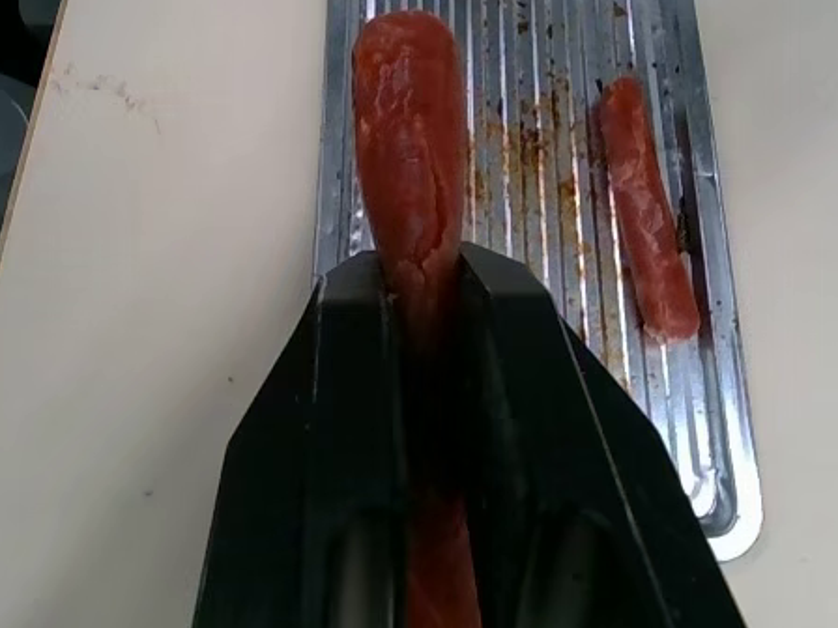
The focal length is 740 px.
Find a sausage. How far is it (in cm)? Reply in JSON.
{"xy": [664, 294], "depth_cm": 24.9}
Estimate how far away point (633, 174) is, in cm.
26.0
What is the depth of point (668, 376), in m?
0.247
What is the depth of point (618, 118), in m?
0.266
